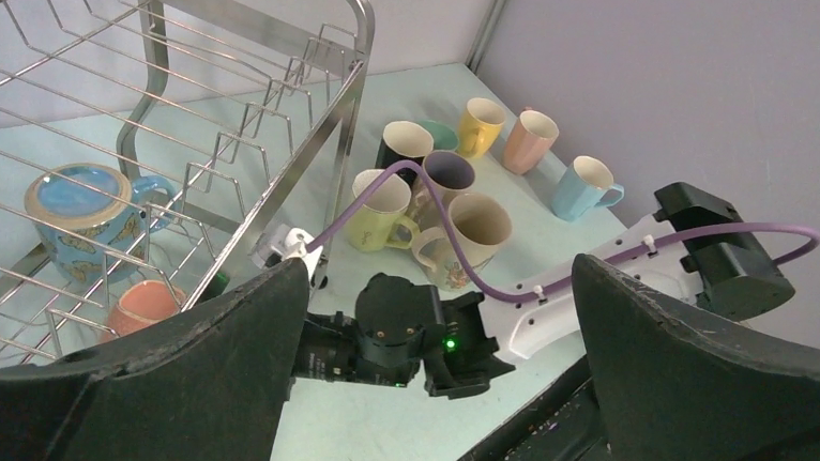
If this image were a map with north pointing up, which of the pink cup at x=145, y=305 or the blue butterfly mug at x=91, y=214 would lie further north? the blue butterfly mug
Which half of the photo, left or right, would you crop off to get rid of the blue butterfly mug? left
